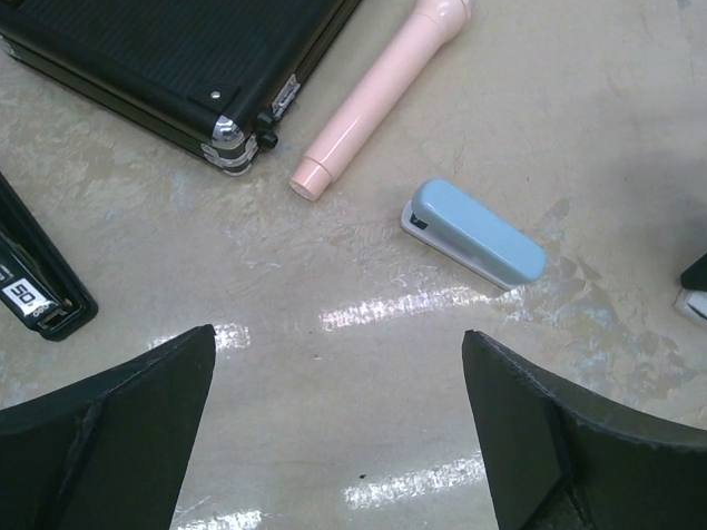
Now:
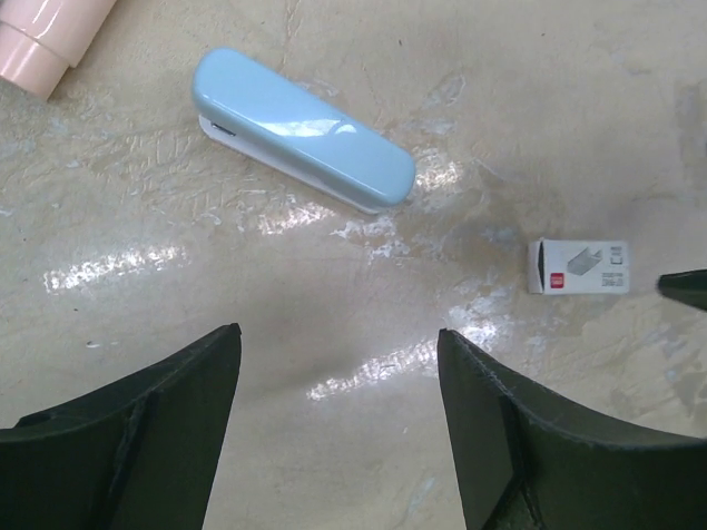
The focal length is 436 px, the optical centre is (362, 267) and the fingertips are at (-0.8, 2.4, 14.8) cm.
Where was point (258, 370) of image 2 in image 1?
[425, 390]
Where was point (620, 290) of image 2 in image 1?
[697, 367]
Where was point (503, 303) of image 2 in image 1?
[603, 365]
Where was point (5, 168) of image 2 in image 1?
[281, 238]
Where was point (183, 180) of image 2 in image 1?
[384, 256]
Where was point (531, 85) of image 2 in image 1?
[618, 211]
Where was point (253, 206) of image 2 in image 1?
[428, 276]
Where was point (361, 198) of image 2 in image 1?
[507, 275]
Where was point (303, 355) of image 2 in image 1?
[456, 385]
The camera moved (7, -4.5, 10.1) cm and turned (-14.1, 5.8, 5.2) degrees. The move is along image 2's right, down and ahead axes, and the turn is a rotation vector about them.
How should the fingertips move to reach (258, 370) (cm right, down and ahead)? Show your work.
In image 1: (425, 390)
Lens distortion: small
Corrected for the turn = (425, 390) rotated by (14.1, -5.8, -5.2) degrees = (384, 275)
Disparity in x = 384 - 258 = 126 px
Pixels from centre = 384 - 362 = 22 px
Depth = (focal length × move right - pixels from centre × move ahead) / disparity = (436 × 7 - 22 × 10.1) / 126 = (3052 - 222.2) / 126 = 2829.8 / 126 = 22.5 cm
Right of the camera = (x - centre x) × depth / focal length = (258 - 362) × 22.5 / 436 = -5.4 cm
Down from the camera = (y - centre y) × depth / focal length = (370 - 267) × 22.5 / 436 = 5.3 cm
Offset = (right, down, depth) - fingertips = (-5.4, 5.3, 22.5) - (-0.8, 2.4, 14.8) = (-4.6, 2.9, 7.7) cm
Is that point where the fingertips would close? no
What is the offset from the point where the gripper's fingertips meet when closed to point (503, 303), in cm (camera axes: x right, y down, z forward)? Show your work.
In image 1: (603, 365)
Lens distortion: small
Corrected for the turn = (603, 365) rotated by (14.1, -5.8, -5.2) degrees = (547, 235)
Disparity in y = 235 - 303 = -68 px
Pixels from centre = 235 - 267 = -32 px
Depth = (focal length × move down - pixels from centre × move ahead) / disparity = (436 × (-4.5) - (-32) × 10.1) / (-68) = (-1962 - (-323.2)) / (-68) = -1638.8 / (-68) = 24.1 cm
Right of the camera = (x - centre x) × depth / focal length = (503 - 362) × 24.1 / 436 = 7.8 cm
Down from the camera = (y - centre y) × depth / focal length = (303 - 267) × 24.1 / 436 = 2.0 cm
Offset = (right, down, depth) - fingertips = (7.8, 2.0, 24.1) - (-0.8, 2.4, 14.8) = (8.6, -0.4, 9.3) cm
Is that point where the fingertips would close? no
